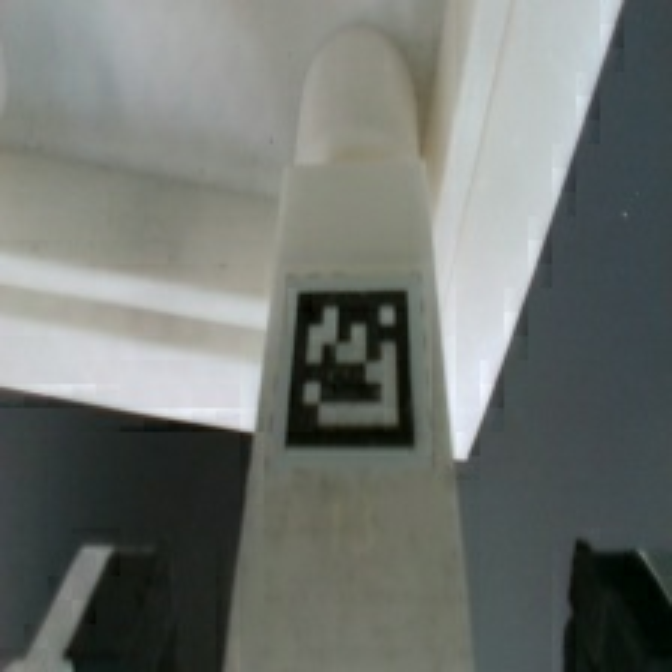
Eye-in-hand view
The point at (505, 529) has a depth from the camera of 23.2 cm.
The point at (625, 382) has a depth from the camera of 18.4 cm.
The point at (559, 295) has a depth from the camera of 16.6 cm.
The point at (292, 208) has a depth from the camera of 9.9 cm.
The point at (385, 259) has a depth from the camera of 9.1 cm.
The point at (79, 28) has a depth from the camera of 12.9 cm.
